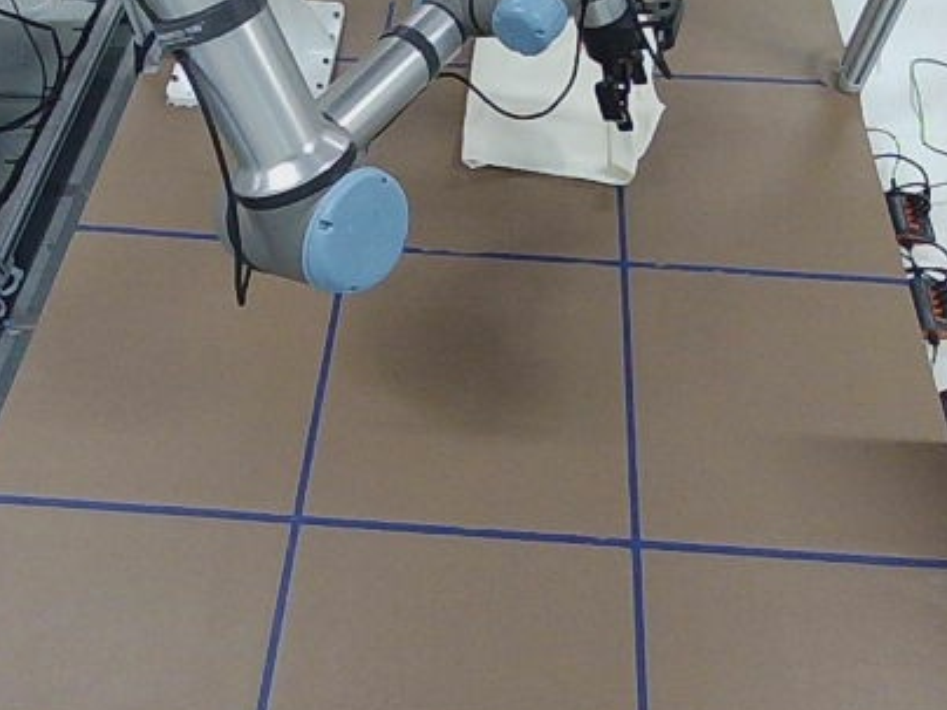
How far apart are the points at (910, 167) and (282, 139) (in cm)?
118.6
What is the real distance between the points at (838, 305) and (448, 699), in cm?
72.9
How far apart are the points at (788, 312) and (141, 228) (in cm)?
93.1
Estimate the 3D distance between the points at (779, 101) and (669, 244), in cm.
37.7
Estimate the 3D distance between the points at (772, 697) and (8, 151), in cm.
224.7
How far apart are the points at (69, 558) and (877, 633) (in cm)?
91.4
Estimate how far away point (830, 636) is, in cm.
94.9
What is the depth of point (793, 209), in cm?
130.2
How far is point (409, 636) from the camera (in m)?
0.951
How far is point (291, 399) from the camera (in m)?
1.114
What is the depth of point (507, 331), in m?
1.175
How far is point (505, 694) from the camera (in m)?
0.912
